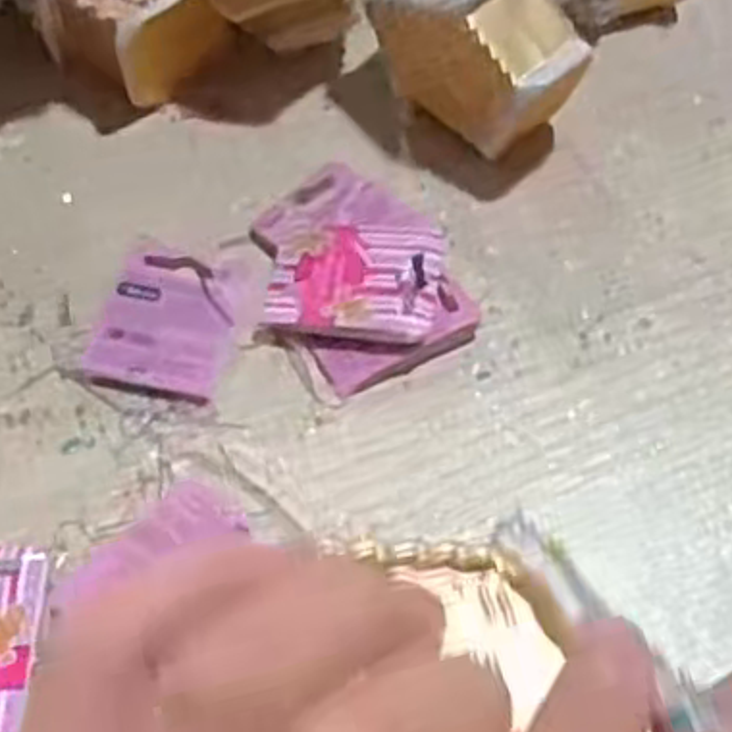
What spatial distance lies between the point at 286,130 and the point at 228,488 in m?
0.158

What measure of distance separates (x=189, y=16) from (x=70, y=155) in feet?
0.245

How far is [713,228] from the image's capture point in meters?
0.444

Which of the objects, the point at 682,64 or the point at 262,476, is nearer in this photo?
the point at 262,476

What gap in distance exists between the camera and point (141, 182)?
43.8 centimetres

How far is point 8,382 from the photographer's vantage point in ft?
1.266

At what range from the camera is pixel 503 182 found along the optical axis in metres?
0.450

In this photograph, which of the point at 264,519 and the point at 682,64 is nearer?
the point at 264,519

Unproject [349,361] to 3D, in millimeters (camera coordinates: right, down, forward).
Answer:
(-5, -2, 395)

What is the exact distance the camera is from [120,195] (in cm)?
43.3

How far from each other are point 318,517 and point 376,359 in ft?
0.196

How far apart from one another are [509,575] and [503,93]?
0.275 m

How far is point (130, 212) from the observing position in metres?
0.428

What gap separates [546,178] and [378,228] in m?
0.079

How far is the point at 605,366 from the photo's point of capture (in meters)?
0.406

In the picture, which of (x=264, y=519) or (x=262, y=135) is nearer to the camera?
(x=264, y=519)

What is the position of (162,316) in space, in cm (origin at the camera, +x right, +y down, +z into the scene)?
(-6.8, -1.7, 39.6)

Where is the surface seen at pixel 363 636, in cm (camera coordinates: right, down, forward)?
(0.0, 3.4, 14.9)

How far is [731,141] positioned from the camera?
47.1 cm

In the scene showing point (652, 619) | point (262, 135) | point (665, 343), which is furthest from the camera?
point (262, 135)

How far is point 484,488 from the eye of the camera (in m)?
0.374

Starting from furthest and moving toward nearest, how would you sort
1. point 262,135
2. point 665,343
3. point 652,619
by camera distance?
point 262,135, point 665,343, point 652,619

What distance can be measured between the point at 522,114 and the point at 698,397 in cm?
12.0
